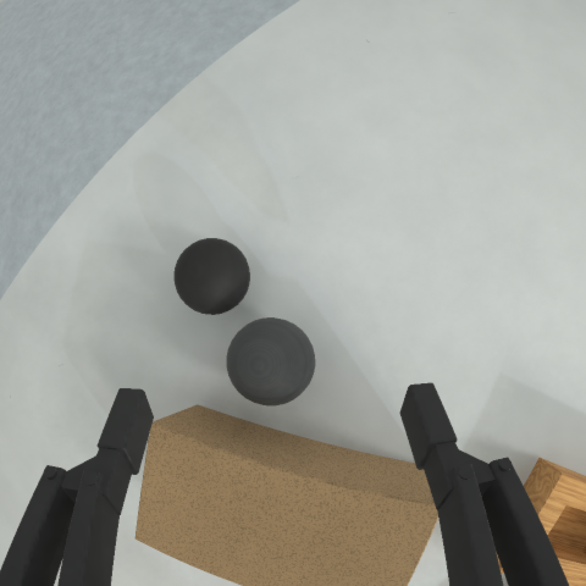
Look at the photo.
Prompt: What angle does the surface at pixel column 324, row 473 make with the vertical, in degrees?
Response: 0

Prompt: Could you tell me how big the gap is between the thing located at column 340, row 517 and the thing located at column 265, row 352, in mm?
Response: 17

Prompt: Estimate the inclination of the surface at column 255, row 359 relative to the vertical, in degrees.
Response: 82

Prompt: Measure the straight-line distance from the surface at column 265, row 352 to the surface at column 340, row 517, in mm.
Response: 78

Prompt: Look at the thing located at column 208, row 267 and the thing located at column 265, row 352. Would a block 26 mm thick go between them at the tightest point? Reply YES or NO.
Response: NO

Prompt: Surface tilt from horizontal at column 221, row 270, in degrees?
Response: 37

